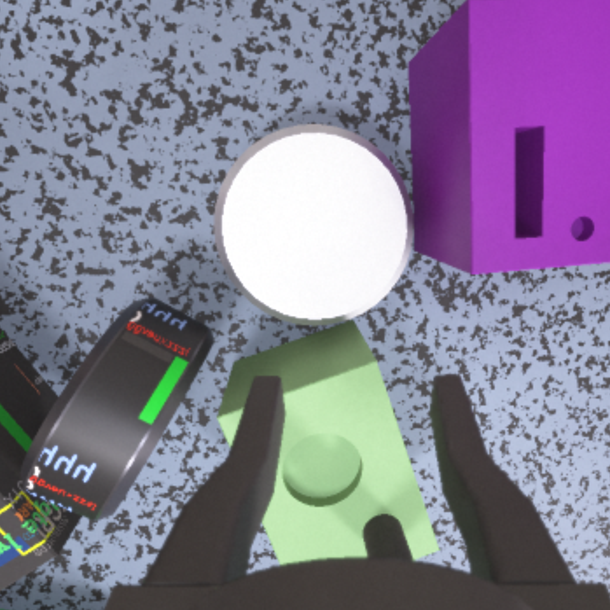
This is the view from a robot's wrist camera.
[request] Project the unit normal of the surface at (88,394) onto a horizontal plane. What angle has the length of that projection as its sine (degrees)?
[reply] 23°
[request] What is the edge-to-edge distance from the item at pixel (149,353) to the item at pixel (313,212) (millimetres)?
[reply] 20 mm
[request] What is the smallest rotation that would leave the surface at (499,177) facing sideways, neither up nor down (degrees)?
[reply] 90°
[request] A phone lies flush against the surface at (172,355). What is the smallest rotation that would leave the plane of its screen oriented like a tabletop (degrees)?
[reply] 57°
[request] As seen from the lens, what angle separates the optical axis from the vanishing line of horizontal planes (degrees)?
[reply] 78°
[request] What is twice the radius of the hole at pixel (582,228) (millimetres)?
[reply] 9 mm
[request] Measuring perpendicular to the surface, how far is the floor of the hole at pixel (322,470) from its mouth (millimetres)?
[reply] 6 mm
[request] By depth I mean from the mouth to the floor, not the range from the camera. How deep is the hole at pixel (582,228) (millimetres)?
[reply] 7 mm
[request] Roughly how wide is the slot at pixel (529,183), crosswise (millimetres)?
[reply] 10 mm
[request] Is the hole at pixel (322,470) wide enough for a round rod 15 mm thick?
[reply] Yes
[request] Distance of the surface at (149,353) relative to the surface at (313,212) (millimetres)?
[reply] 84 mm
